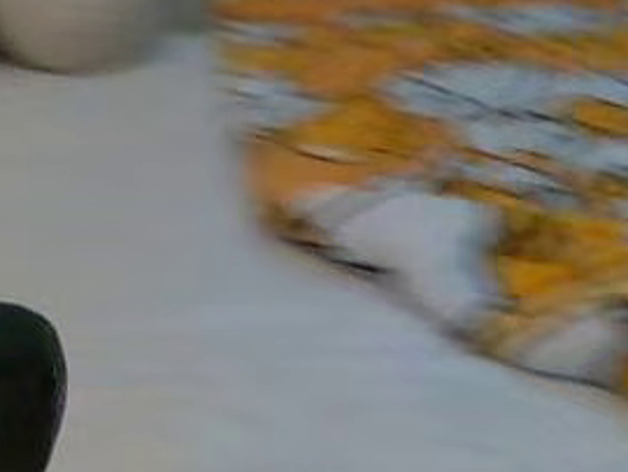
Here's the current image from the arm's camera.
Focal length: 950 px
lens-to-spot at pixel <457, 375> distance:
51.6 centimeters.
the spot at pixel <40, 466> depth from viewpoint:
9.7 centimeters.
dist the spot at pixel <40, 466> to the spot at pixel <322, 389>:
41.7 centimeters.
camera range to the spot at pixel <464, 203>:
62.2 centimeters.
